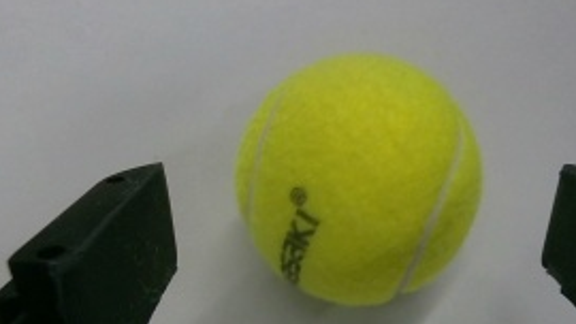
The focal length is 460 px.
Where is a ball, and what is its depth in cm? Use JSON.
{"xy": [359, 175], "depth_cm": 9.9}
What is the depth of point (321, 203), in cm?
10.1
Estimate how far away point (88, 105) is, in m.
0.165
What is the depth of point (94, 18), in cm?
18.4
